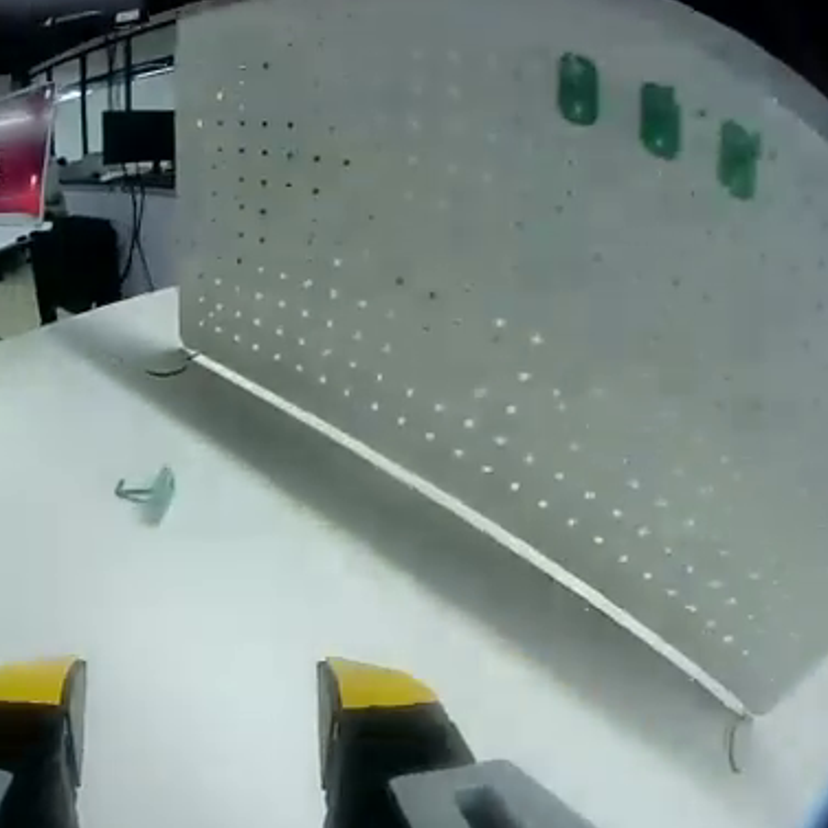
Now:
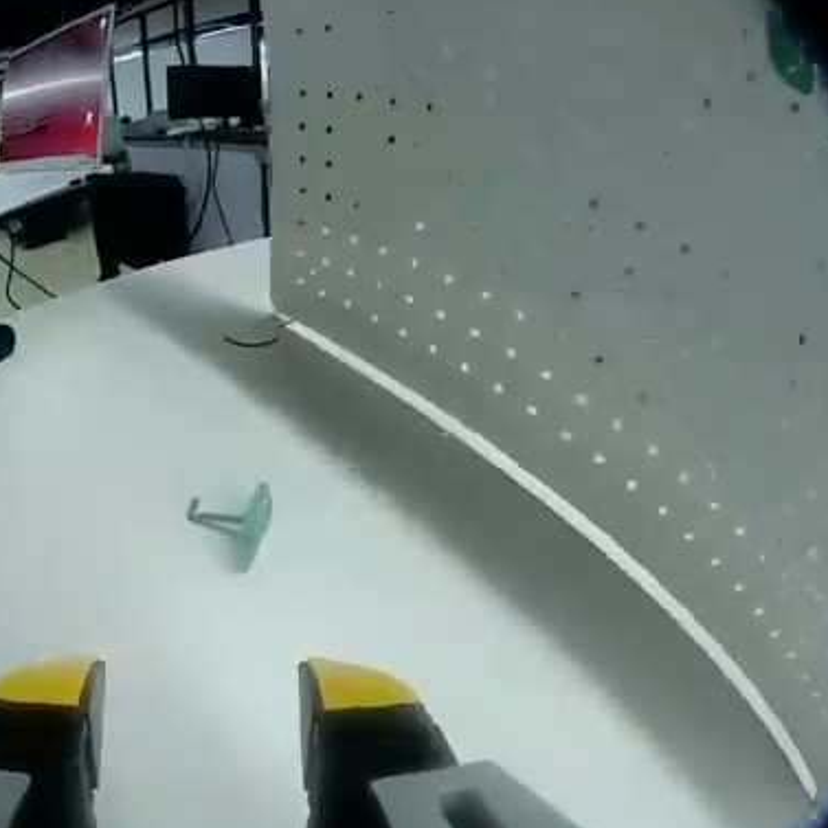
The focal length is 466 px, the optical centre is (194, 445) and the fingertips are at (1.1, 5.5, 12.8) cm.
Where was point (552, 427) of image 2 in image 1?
[418, 431]
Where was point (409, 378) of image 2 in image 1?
[297, 398]
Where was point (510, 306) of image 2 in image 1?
[383, 341]
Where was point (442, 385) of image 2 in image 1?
[324, 403]
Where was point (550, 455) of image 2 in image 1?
[420, 454]
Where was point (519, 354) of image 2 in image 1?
[386, 378]
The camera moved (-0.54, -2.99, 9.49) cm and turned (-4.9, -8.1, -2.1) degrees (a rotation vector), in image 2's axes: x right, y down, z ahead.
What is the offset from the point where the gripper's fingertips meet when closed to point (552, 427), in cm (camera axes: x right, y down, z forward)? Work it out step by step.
In image 1: (418, 431)
Lens distortion: too large to triangulate
Depth ~ 21.1 cm
Right of the camera ~ 20.7 cm
Down from the camera ~ -1.0 cm
Offset = (right, down, depth) - fingertips = (20.7, -1.0, 21.1) - (1.1, 5.5, 12.8) = (19.6, -6.5, 8.3) cm
Between the fingers? no
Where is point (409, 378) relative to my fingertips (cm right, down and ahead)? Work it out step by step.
In image 1: (297, 398)
Lens distortion: too large to triangulate
Depth ~ 29.9 cm
Right of the camera ~ 15.0 cm
Down from the camera ~ -4.6 cm
Offset = (right, down, depth) - fingertips = (15.0, -4.6, 29.9) - (1.1, 5.5, 12.8) = (13.9, -10.1, 17.1) cm
Between the fingers? no
